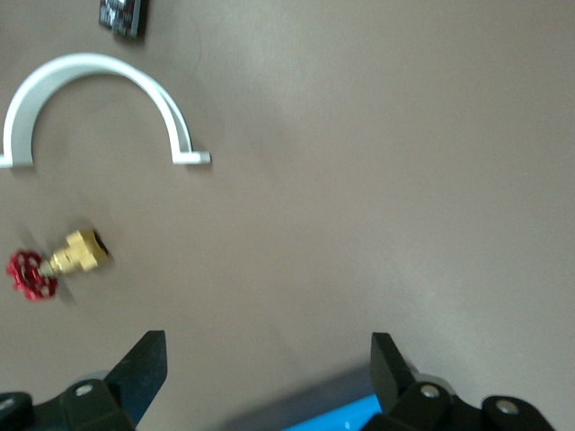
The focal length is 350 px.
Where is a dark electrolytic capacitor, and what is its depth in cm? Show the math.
Pixel: (124, 17)
Edge pixels: (100, 18), (145, 18)
Apparent size = 145 - 100 = 45 px
Actual size: about 3.9 cm
Distance from the camera = focal length * actual size / apparent size = 350 * 3.9 / 45 = 30.3 cm
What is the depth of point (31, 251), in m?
0.334
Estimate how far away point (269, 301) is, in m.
0.342
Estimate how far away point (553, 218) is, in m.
0.315
